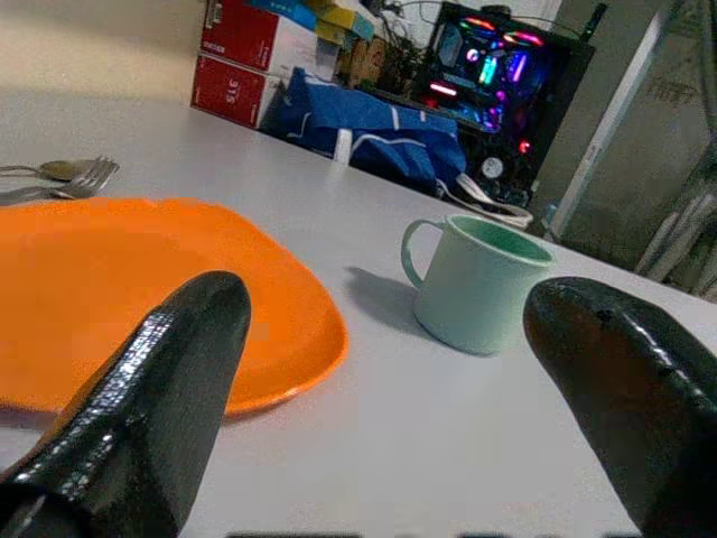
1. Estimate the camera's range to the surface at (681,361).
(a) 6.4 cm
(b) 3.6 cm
(a) 6.4 cm
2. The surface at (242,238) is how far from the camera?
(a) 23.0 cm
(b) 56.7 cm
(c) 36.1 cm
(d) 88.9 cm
(c) 36.1 cm
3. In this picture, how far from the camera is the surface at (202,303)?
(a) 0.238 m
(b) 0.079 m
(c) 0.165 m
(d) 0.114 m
(b) 0.079 m
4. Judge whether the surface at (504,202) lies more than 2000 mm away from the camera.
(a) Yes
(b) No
(b) No
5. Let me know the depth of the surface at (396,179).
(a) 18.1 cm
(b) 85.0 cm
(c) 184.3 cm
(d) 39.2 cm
(b) 85.0 cm
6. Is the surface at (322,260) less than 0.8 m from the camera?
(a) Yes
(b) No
(a) Yes
